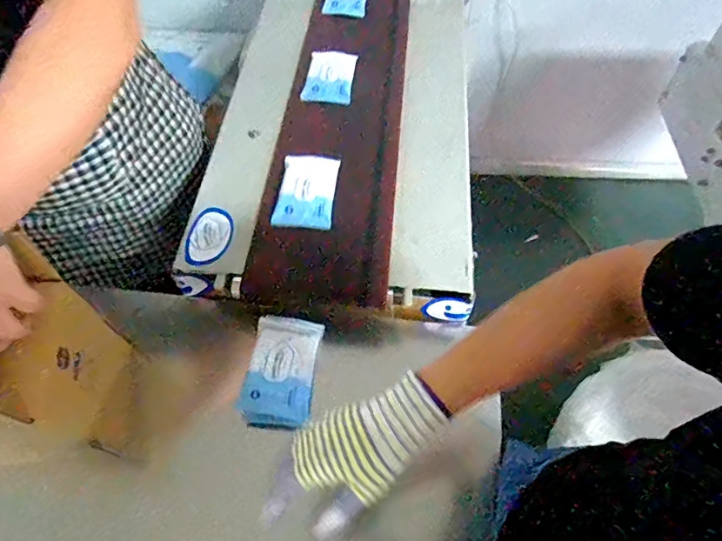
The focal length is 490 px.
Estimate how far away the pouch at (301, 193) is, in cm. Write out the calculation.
Endpoints: (310, 155), (299, 228)
True span ≈ 11.2 cm
Span in the image = √((310 - 299)² + (228 - 155)²) = 74 px
Distance = focal length · true span / span in the image = 490 · 11.2 / 74 = 74.2 cm
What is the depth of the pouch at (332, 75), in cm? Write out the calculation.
Endpoints: (333, 51), (324, 103)
True span ≈ 9.8 cm
Span in the image = √((333 - 324)² + (103 - 51)²) = 53 px
Distance = focal length · true span / span in the image = 490 · 9.8 / 53 = 90.6 cm
